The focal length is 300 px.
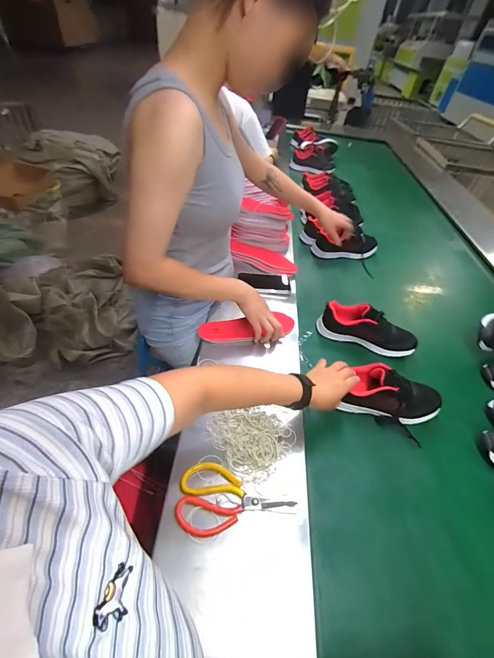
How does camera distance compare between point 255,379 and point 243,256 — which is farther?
point 243,256

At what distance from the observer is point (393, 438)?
632 mm

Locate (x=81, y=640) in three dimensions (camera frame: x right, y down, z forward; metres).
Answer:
(-0.101, 0.190, 0.184)

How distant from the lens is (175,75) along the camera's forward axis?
46.6 centimetres

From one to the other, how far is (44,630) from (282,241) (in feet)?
3.324

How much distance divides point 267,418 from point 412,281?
74.2 cm

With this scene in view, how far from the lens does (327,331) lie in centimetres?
82.3

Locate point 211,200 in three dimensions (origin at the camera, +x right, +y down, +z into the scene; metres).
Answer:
(-0.069, -0.250, 0.586)

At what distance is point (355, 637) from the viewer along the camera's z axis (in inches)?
16.18

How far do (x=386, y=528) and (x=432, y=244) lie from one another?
125.7cm

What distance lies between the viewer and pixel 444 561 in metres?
0.501

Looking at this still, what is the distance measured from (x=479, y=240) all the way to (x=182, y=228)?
2.180 m

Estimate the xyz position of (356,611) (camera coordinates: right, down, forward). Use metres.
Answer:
(0.158, 0.409, 0.434)

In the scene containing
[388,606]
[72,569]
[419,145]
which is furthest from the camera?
[419,145]

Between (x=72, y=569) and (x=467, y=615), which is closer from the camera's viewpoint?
(x=72, y=569)

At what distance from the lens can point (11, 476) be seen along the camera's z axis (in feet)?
0.588

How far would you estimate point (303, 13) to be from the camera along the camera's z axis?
459 millimetres

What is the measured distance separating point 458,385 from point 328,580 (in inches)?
22.23

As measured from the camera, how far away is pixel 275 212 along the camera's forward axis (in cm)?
95.8

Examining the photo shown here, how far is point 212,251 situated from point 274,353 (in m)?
0.302

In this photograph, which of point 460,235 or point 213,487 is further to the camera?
point 460,235

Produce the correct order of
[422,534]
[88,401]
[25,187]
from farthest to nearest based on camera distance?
[25,187], [422,534], [88,401]

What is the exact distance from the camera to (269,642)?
0.517m
